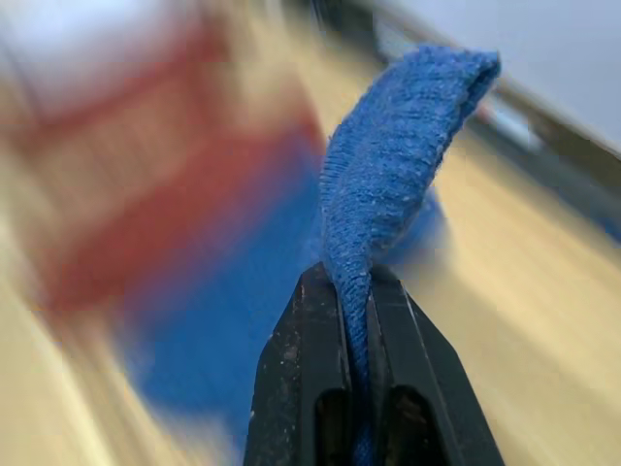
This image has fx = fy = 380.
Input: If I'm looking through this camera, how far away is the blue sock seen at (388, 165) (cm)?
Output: About 8 cm.
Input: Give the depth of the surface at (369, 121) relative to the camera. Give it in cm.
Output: I'd estimate 9 cm.
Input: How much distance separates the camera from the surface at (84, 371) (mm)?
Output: The surface at (84, 371) sits about 184 mm away.
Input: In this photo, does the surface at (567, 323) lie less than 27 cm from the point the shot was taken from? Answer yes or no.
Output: yes
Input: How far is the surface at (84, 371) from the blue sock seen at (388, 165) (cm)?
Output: Close to 18 cm.
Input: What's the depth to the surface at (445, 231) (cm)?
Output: That's 20 cm.
